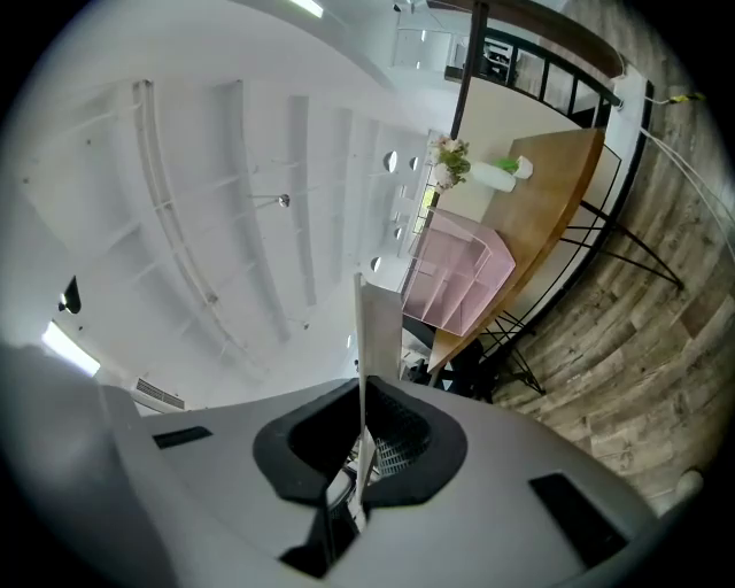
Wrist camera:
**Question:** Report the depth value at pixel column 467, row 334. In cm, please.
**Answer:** 52.5

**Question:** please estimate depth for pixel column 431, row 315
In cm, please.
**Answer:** 60.9

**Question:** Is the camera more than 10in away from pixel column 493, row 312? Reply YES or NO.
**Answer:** YES

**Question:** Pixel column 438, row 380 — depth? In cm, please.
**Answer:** 88.5

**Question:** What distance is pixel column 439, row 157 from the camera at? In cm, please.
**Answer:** 47.9

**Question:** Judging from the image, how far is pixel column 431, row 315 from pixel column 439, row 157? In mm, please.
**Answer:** 559

